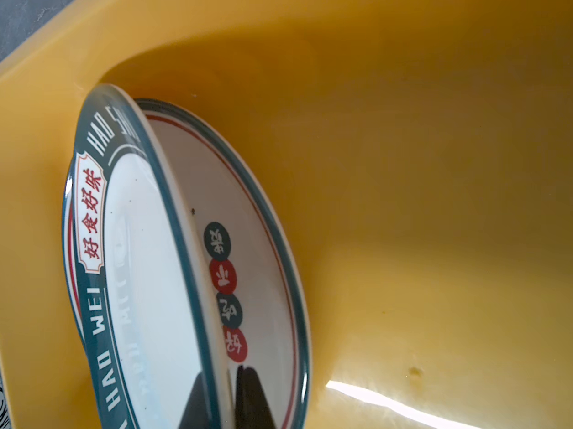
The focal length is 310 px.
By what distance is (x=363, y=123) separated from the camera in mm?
118

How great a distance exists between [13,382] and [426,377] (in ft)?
0.829

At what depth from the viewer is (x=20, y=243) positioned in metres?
0.182

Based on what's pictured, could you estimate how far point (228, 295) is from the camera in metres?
0.153

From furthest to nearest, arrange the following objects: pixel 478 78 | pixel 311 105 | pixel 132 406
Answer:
pixel 132 406 → pixel 311 105 → pixel 478 78

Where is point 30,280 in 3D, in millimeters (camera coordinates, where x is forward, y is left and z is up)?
(189, 183, -45)

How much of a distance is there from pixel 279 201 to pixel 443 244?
0.061 metres

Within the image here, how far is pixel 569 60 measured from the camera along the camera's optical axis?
94 millimetres

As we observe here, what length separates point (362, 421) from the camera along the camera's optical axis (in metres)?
0.138

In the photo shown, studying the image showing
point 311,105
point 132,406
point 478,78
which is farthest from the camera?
point 132,406

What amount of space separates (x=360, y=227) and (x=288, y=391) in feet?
0.258

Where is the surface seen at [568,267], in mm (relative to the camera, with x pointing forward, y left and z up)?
(103, -75, -14)

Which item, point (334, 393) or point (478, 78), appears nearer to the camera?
point (478, 78)

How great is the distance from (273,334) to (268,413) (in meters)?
0.076

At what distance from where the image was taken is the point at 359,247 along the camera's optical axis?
0.127 m

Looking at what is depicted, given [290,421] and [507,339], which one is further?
[290,421]

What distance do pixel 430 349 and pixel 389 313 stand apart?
0.016m

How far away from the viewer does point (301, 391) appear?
5.74 inches

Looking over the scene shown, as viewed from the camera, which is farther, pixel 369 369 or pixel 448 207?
pixel 369 369

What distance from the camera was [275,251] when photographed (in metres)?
0.145

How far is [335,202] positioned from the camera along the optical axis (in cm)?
12.8

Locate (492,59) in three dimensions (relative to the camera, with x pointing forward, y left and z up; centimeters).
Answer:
(9.9, -5.6, 4.1)

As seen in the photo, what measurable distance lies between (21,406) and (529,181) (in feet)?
0.987
